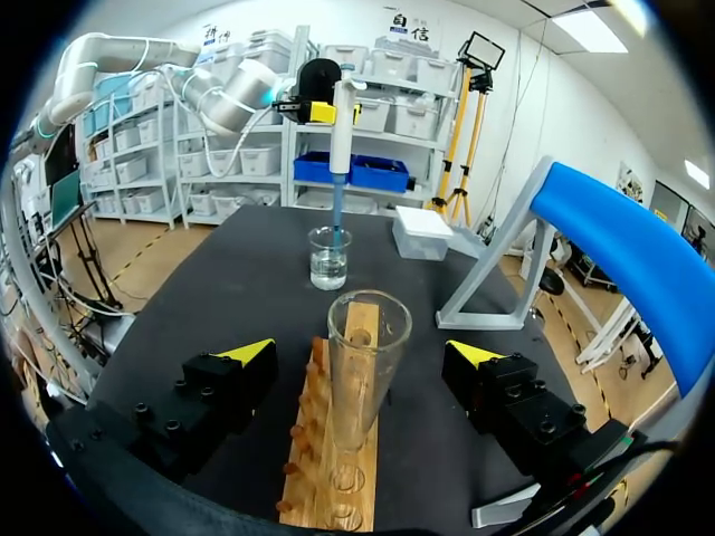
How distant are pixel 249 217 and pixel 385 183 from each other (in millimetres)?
1253

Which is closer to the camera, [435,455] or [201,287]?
[435,455]

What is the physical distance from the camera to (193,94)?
0.329 metres

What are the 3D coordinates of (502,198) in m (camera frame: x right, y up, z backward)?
(1.539, 0.689, -2.208)

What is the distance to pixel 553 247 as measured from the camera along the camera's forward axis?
1.348 meters

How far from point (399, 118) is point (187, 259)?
152.5 cm

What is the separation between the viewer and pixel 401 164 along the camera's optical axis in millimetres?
1967

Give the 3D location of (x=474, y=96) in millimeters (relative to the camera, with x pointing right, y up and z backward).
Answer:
(1053, 1547, -1638)

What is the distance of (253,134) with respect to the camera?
188.9 cm

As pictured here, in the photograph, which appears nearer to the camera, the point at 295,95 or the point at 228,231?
the point at 295,95

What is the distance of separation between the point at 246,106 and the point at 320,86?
182mm

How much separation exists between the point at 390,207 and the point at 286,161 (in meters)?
1.045

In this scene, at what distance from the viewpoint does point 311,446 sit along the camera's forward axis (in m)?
0.159

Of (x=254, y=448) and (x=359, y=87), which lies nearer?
(x=254, y=448)

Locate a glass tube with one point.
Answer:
(363, 370)

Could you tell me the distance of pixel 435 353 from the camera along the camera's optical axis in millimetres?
286

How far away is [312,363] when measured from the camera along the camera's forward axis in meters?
0.241

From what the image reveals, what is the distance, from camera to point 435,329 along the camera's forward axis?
323 millimetres
